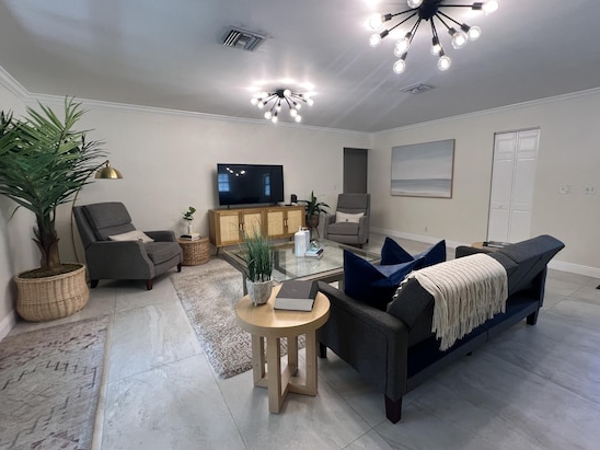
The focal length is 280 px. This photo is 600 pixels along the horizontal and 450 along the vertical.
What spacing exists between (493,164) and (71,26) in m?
5.30

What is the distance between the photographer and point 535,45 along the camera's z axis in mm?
2221

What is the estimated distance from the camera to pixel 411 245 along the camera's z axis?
17.7 feet

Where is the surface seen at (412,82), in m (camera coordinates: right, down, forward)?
(1.29, -1.63, 3.17)

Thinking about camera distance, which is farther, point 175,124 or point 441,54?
point 175,124

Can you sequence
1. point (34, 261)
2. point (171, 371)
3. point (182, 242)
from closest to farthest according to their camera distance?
1. point (171, 371)
2. point (34, 261)
3. point (182, 242)

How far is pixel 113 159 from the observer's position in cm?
409

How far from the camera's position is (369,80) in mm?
3091

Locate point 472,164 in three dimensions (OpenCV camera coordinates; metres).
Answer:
(2.92, -1.02, 4.68)

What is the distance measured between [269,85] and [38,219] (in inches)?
102

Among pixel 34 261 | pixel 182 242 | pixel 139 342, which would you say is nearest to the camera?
pixel 139 342

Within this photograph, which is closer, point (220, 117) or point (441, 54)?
point (441, 54)

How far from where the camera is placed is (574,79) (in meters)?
2.97

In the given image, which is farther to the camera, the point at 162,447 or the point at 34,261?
the point at 34,261

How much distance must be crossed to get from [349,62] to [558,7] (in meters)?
1.49

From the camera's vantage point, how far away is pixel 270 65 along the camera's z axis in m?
2.66

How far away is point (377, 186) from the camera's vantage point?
649 centimetres

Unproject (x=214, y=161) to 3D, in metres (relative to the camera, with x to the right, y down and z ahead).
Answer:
(-1.44, -1.08, 4.83)

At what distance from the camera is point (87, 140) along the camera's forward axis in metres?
3.94

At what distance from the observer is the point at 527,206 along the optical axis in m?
4.09

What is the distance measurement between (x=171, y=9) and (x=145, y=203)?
10.3ft

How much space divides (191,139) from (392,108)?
322 centimetres

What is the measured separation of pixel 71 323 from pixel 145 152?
2.58 meters
